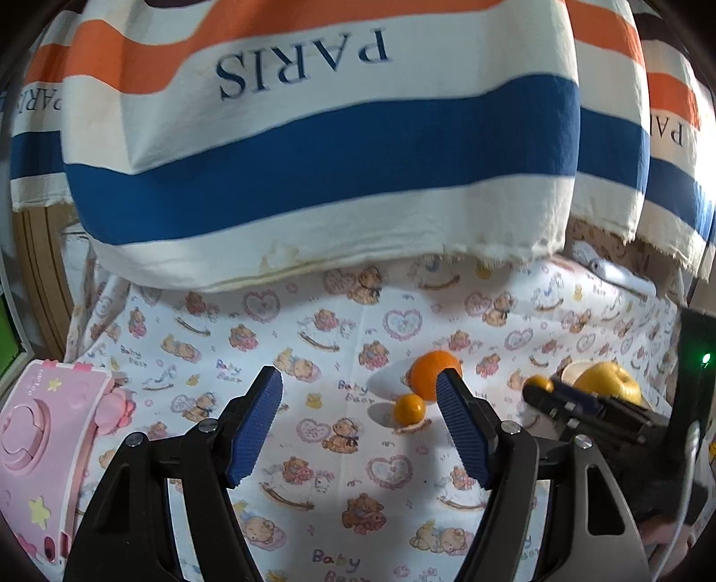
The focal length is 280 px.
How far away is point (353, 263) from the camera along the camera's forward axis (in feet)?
0.617

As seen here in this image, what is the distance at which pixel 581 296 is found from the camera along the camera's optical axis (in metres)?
0.234

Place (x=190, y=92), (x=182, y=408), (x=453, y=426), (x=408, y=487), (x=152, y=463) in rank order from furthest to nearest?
(x=182, y=408) → (x=408, y=487) → (x=190, y=92) → (x=453, y=426) → (x=152, y=463)

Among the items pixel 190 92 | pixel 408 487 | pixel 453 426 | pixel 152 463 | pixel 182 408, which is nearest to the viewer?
pixel 152 463

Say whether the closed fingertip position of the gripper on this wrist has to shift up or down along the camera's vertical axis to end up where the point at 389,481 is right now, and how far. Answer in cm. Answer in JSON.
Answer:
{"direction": "down", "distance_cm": 10.4}

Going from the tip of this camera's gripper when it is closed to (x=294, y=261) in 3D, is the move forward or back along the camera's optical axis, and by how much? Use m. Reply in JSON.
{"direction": "forward", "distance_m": 0.048}

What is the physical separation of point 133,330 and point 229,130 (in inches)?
9.34

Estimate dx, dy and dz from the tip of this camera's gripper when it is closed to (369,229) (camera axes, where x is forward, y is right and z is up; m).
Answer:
(0.044, 0.009, 0.080)

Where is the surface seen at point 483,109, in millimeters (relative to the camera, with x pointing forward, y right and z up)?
(129, 81, 120)

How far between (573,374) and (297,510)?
0.354 m

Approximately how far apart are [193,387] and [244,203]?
191 mm

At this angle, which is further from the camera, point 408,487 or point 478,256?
point 408,487

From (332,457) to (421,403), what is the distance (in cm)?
8.9

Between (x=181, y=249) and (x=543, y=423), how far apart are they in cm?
37.5

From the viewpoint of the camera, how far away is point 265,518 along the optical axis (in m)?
0.135

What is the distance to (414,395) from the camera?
0.748ft

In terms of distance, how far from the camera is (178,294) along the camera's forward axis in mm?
234

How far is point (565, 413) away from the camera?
0.418ft

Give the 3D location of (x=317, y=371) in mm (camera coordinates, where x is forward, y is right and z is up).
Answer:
(271, -39, -74)

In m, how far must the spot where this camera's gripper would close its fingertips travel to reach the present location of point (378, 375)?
0.151

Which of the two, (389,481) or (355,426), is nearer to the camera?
(389,481)

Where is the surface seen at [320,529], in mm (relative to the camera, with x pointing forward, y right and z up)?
(135, -24, -154)

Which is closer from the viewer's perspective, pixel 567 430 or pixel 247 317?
pixel 567 430

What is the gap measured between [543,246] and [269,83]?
20.6cm

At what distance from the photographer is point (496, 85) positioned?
0.116m

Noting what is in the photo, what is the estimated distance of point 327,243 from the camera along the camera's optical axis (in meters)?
0.175

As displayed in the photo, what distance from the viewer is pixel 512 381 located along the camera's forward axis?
0.918ft
